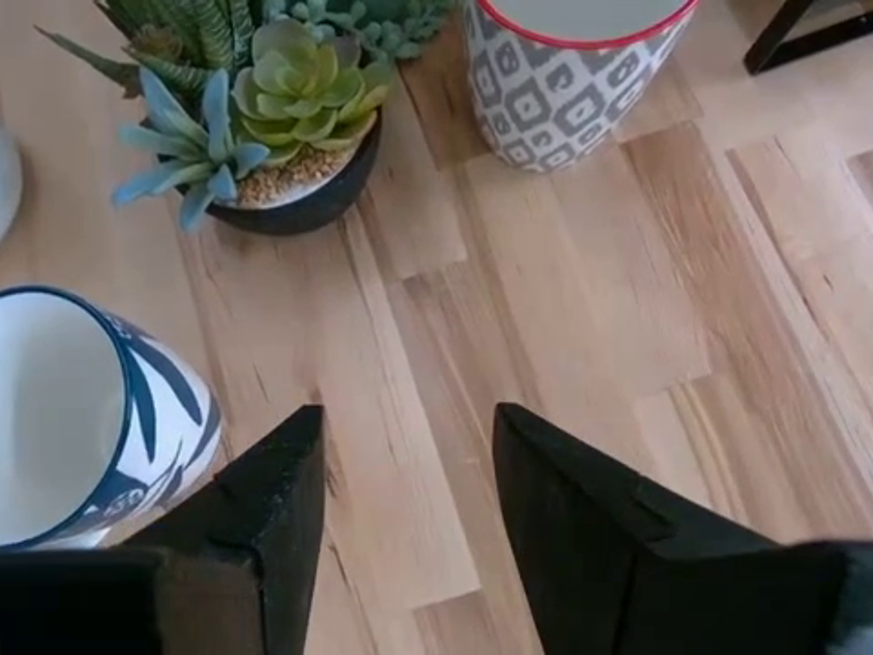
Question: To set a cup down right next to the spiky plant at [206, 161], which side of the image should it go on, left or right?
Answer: Left

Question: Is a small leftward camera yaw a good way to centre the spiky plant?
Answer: Yes

